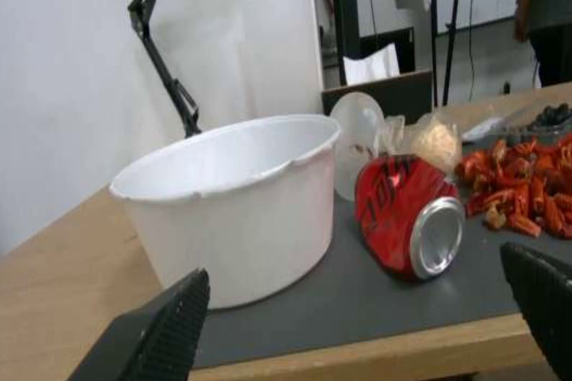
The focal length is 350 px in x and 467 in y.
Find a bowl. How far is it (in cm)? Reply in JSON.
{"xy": [233, 201], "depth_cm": 28.2}
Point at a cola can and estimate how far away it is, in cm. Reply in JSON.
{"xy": [389, 213], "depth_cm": 36.9}
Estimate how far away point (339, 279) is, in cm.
34.5
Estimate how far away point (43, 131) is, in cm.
86.7
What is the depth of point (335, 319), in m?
0.30
